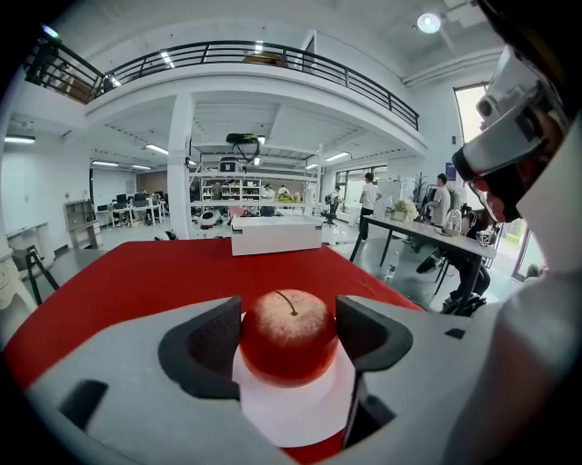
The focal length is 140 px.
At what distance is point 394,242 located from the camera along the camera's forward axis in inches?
114.38

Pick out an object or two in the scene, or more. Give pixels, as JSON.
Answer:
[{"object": "plate", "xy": [300, 420]}, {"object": "apple", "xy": [287, 322]}]

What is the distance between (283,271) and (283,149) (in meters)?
2.02

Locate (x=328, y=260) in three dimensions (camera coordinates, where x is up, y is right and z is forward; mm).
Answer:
(-75, 95, 334)

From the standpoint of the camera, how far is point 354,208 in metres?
5.21

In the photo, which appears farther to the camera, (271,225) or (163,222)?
(163,222)

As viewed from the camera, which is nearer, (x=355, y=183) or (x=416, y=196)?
(x=416, y=196)

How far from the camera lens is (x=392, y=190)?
11.478 ft

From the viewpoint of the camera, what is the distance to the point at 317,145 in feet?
13.68

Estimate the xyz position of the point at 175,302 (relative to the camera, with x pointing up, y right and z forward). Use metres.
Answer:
(-0.112, -0.179, 0.160)

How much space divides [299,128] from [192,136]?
9.988 feet

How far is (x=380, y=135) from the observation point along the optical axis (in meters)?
2.78

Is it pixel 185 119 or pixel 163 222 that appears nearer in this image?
pixel 185 119

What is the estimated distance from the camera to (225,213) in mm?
5546

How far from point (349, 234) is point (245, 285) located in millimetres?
4173

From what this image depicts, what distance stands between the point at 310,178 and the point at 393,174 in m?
3.71

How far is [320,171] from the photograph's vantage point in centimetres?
203.5

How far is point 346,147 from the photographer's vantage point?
403.2 cm
